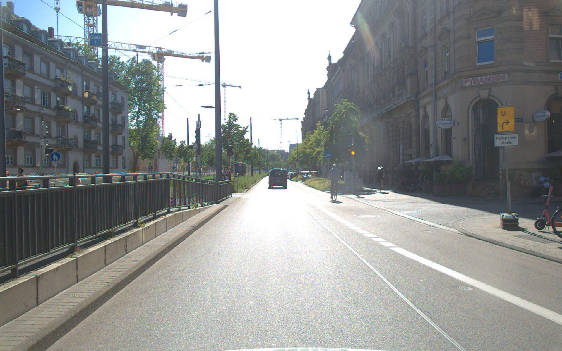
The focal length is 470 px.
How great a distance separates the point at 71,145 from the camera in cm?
5723

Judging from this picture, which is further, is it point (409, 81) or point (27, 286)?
point (409, 81)

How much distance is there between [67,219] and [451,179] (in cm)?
2303

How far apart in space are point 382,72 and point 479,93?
68.9 feet

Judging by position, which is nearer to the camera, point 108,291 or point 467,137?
point 108,291

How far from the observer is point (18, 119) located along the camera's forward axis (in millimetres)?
46611

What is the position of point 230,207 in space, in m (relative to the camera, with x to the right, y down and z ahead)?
(-2.28, 1.36, 19.51)

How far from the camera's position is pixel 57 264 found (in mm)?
5489

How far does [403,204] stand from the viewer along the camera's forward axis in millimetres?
20195

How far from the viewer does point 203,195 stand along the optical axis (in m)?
17.6

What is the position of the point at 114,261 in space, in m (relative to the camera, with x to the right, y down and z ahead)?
(-2.55, 1.27, 7.04)

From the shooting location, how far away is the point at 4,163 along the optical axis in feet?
145

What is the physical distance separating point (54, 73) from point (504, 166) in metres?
49.4

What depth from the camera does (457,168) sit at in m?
25.3

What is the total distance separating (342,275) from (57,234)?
3.86 m

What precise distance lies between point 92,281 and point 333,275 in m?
3.30

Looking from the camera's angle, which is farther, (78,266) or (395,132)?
(395,132)

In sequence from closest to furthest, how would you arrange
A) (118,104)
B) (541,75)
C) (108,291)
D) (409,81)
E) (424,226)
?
(108,291) → (424,226) → (541,75) → (409,81) → (118,104)

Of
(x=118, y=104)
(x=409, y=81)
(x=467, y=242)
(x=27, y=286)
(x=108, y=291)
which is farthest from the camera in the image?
(x=118, y=104)

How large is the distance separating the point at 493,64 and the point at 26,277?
25.1 metres

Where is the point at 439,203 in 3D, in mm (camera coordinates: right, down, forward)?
(6680, 1293, 20551)

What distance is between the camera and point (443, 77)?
29.0 meters

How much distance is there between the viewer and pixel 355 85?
192 feet
